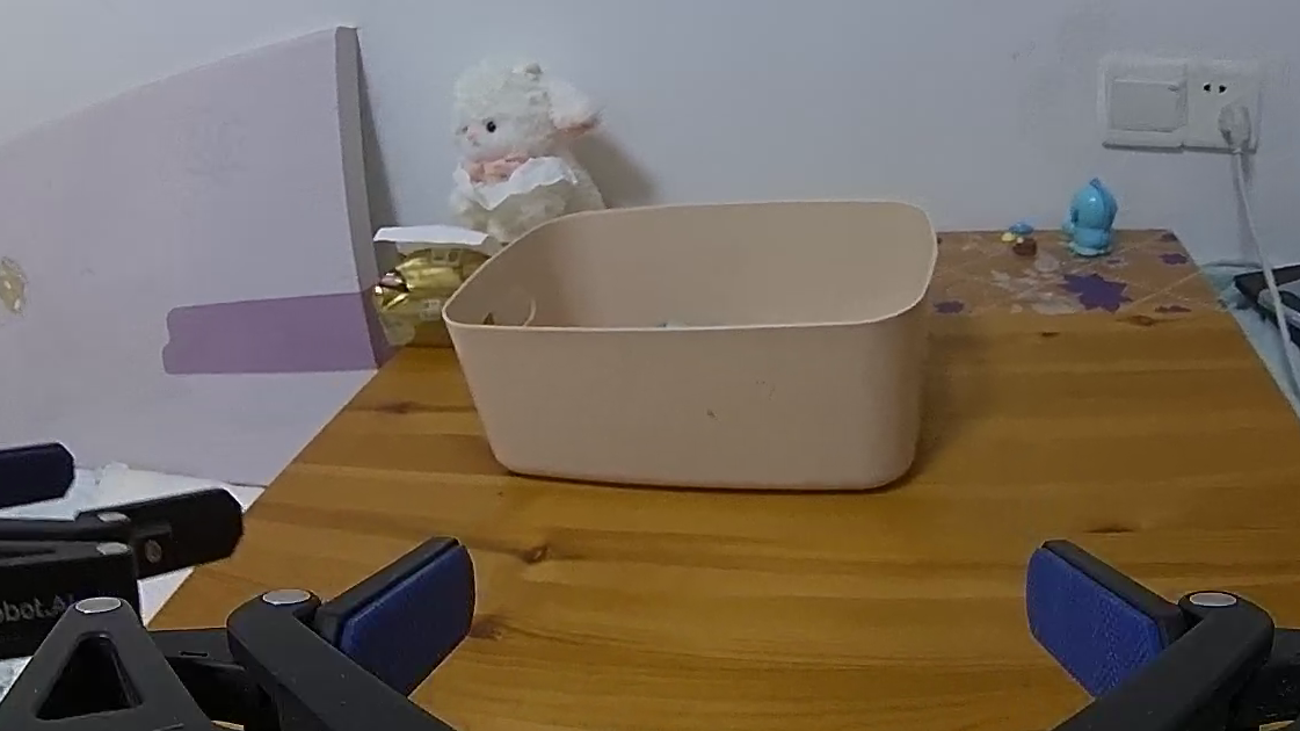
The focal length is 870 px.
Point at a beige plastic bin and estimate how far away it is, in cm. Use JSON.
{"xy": [725, 341], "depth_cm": 44.6}
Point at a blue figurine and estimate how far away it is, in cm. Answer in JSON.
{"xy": [1092, 210], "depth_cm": 74.9}
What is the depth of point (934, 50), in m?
0.783
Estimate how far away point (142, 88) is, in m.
0.865
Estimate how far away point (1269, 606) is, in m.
0.368
